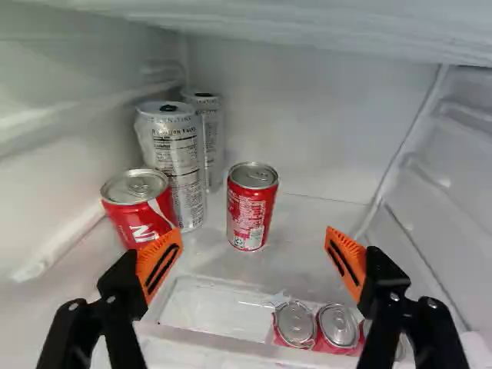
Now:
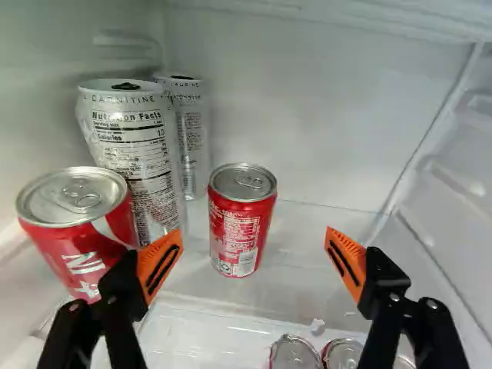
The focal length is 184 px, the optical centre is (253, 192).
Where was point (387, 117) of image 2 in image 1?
[371, 122]
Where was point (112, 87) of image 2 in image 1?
[160, 109]
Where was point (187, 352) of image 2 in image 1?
[206, 320]
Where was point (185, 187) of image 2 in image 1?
[205, 181]
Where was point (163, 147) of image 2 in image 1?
[195, 151]
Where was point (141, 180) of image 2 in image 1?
[178, 176]
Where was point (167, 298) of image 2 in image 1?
[186, 276]
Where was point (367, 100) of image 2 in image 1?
[354, 108]
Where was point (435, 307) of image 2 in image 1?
on the gripper
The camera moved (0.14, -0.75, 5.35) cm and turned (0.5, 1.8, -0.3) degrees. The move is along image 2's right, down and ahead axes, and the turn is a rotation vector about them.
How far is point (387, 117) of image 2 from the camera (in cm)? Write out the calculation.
Same point in image 1: (371, 122)
Lens distortion: small
With the camera's turn undone = (371, 122) rotated by (-0.5, -1.8, 0.3) degrees = (363, 126)
Disparity in x = 363 - 387 = -24 px
Pixels from centre = 363 - 253 = 110 px
Depth = (focal length * move right - pixels from centre * move ahead) / disparity = (184 * 0.14 - 110 * 5.35) / (-24) = (25.76 - 588.5) / (-24) = -562.74 / (-24) = 23.4 cm
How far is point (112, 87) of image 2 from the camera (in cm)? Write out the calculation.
Same point in image 1: (160, 109)
Lens distortion: small
With the camera's turn undone = (160, 109) rotated by (-0.5, -1.8, 0.3) degrees = (153, 109)
Disparity in x = 153 - 112 = 41 px
Pixels from centre = 153 - 253 = -100 px
Depth = (focal length * move right - pixels from centre * move ahead) / disparity = (184 * 0.14 - (-100) * 5.35) / 41 = (25.76 - (-535)) / 41 = 560.76 / 41 = 13.7 cm
